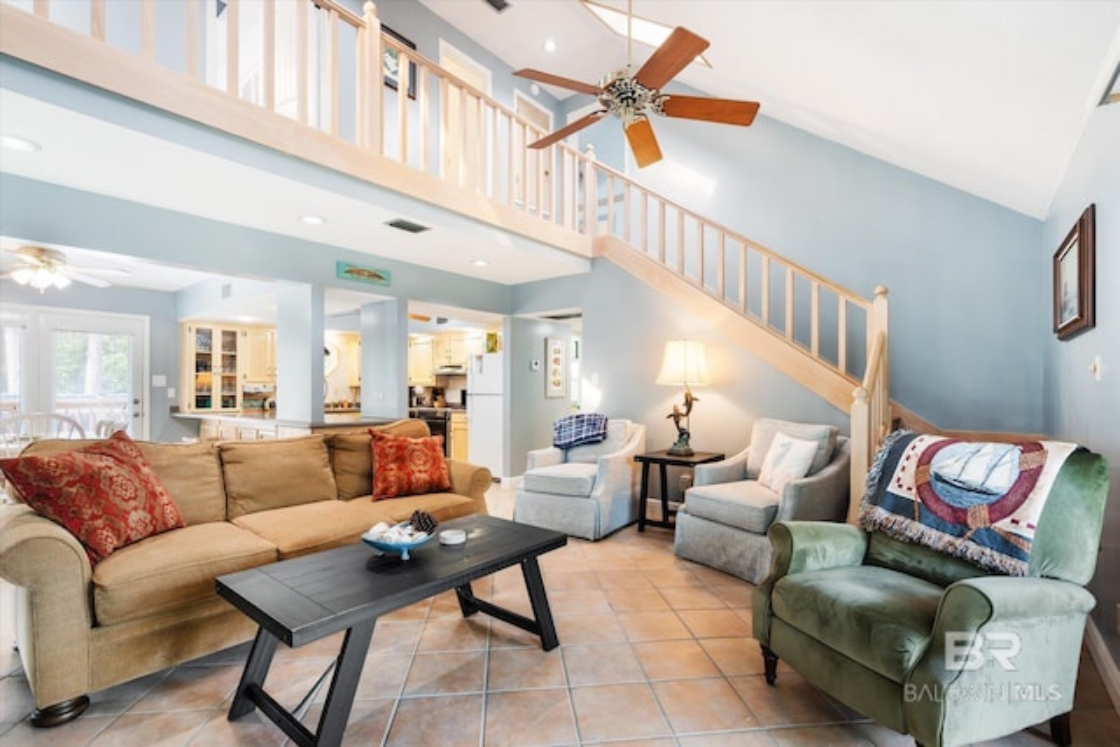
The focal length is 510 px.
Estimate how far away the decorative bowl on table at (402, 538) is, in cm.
202.1
